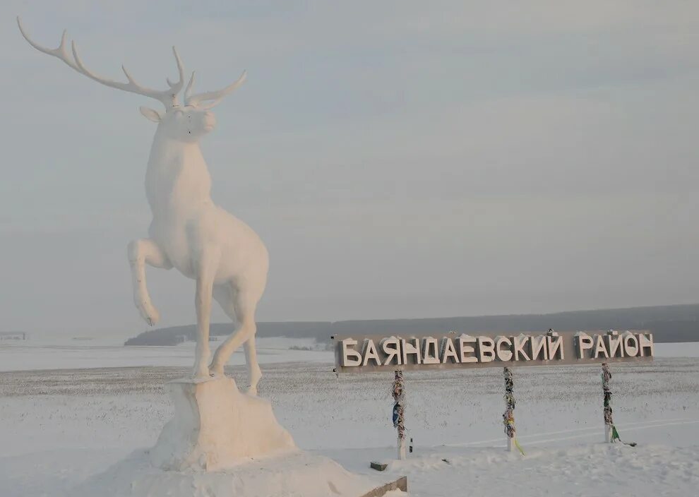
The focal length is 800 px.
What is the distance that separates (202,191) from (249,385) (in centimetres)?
276

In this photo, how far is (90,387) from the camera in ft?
102

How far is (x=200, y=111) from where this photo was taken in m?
9.16

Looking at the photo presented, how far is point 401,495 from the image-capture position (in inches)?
393

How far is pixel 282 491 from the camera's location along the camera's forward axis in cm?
851

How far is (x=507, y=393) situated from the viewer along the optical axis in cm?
1344

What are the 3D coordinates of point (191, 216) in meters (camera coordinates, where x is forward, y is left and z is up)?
(9.11, 1.80, 0.37)

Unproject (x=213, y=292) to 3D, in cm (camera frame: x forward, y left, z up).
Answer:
(1018, 173, -56)

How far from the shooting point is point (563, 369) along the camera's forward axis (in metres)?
40.4

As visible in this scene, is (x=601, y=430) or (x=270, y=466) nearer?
(x=270, y=466)

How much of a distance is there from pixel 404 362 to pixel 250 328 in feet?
10.5

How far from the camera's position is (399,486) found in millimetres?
10176

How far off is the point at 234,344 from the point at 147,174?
232cm

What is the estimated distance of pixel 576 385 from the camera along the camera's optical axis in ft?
97.4

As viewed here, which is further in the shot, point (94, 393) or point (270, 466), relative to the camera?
point (94, 393)

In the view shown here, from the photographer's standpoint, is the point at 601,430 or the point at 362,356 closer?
the point at 362,356

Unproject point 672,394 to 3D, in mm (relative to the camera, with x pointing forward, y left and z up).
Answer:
(25061, -9876, -4462)

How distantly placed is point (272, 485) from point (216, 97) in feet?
15.0

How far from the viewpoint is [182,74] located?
9410 millimetres

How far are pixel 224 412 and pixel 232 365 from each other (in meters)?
40.5

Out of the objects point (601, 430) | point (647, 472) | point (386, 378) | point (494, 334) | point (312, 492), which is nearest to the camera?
point (312, 492)

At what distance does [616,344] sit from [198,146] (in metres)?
8.48

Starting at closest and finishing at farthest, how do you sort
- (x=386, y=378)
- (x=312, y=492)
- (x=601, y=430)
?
(x=312, y=492)
(x=601, y=430)
(x=386, y=378)
